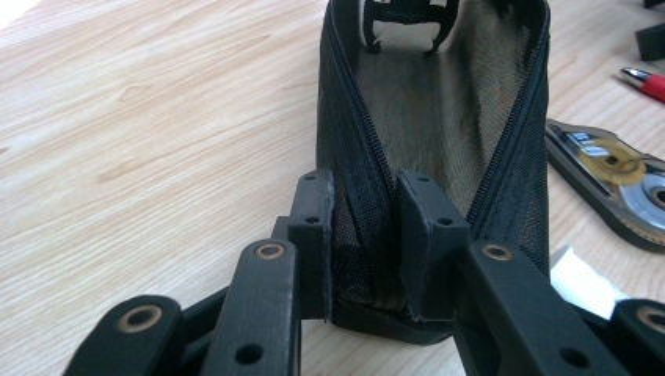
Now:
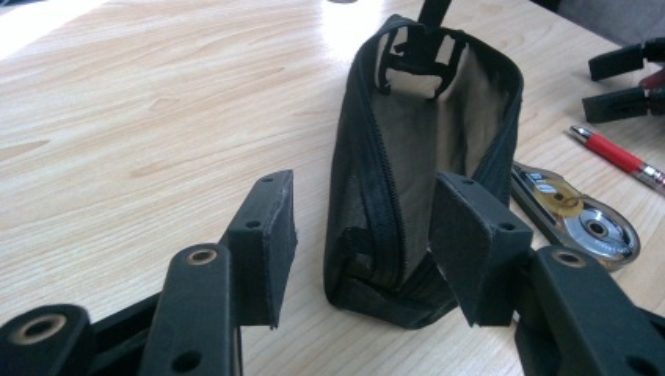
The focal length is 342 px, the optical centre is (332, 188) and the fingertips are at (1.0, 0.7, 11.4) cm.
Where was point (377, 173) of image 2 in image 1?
[364, 162]
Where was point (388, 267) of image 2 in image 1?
[392, 288]
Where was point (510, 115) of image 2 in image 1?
[536, 59]
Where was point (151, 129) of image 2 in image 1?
[120, 123]
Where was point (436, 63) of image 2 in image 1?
[432, 6]
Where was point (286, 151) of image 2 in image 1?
[274, 133]
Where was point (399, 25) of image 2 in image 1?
out of view
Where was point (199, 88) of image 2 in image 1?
[174, 69]
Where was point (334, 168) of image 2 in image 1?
[320, 157]
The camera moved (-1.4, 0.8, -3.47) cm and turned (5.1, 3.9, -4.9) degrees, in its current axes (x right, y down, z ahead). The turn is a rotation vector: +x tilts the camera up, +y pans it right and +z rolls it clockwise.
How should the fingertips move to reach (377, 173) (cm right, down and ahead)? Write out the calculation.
Same point in image 1: (364, 162)
Lens distortion: small
Corrected for the turn = (364, 162) rotated by (-5.1, -3.9, 4.9) degrees = (341, 194)
Disparity in x = 341 − 377 = -36 px
Pixels from centre = 341 − 332 = 9 px
Depth = (focal length × move right − pixels from centre × move ahead) / disparity = (342 × (-1.4) − 9 × (-3.47)) / (-36) = (-478.8 − (-31.23)) / (-36) = -447.57 / (-36) = 12.4 cm
Right of the camera = (x − centre x) × depth / focal length = (377 − 332) × 12.4 / 342 = 1.6 cm
Down from the camera = (y − centre y) × depth / focal length = (173 − 188) × 12.4 / 342 = -0.5 cm
Offset = (right, down, depth) − fingertips = (1.6, -0.5, 12.4) − (1.0, 0.7, 11.4) = (0.6, -1.2, 1.0) cm
Is that point where the fingertips would close? maybe
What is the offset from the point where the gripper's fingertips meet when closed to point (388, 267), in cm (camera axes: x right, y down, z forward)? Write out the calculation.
Same point in image 1: (392, 288)
Lens distortion: small
Corrected for the turn = (392, 288) rotated by (-5.1, -3.9, 4.9) degrees = (360, 325)
Disparity in y = 325 − 267 = 58 px
Pixels from centre = 325 − 188 = 137 px
Depth = (focal length × move down − pixels from centre × move ahead) / disparity = (342 × 0.8 − 137 × (-3.47)) / 58 = (273.6 − (-475.39)) / 58 = 748.99 / 58 = 12.9 cm
Right of the camera = (x − centre x) × depth / focal length = (388 − 332) × 12.9 / 342 = 2.1 cm
Down from the camera = (y − centre y) × depth / focal length = (267 − 188) × 12.9 / 342 = 3.0 cm
Offset = (right, down, depth) − fingertips = (2.1, 3.0, 12.9) − (1.0, 0.7, 11.4) = (1.1, 2.3, 1.5) cm
Is that point where the fingertips would close? no
